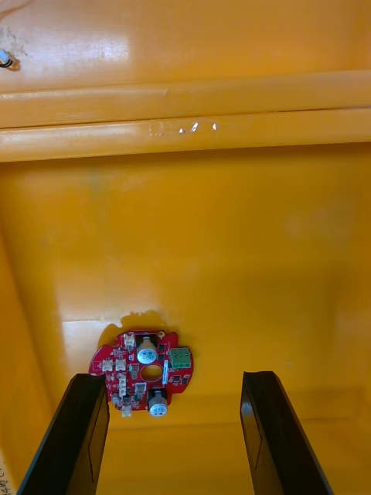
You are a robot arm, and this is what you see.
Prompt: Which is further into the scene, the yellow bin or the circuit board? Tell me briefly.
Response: My answer is the circuit board.

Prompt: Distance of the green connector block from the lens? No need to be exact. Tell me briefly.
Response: The depth is 0.26 m.

